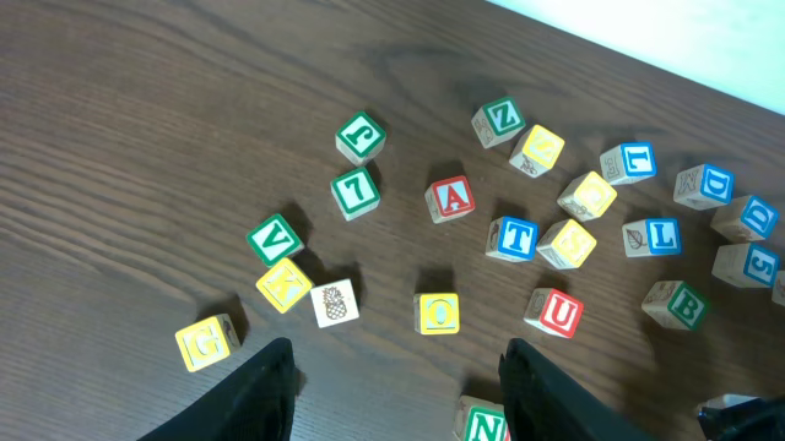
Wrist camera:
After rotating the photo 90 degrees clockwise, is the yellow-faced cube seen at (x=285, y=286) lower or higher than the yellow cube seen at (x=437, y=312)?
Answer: higher
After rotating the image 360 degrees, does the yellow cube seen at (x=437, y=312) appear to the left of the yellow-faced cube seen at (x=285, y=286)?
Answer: no
